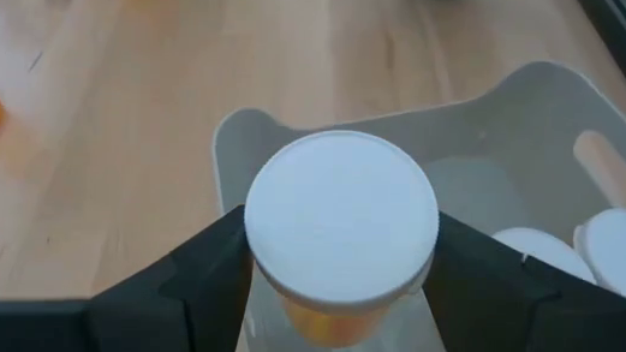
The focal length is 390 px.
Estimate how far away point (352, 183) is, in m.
0.097
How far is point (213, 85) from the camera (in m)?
0.298
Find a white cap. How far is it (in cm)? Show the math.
Position in the image: (340, 218)
Edges: (245, 221), (437, 221)
Span in the image = 437 - 245 = 192 px
True span ≈ 4.5 cm
Distance = focal length · true span / span in the image = 390 · 4.5 / 192 = 9.1 cm
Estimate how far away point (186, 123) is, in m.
0.277
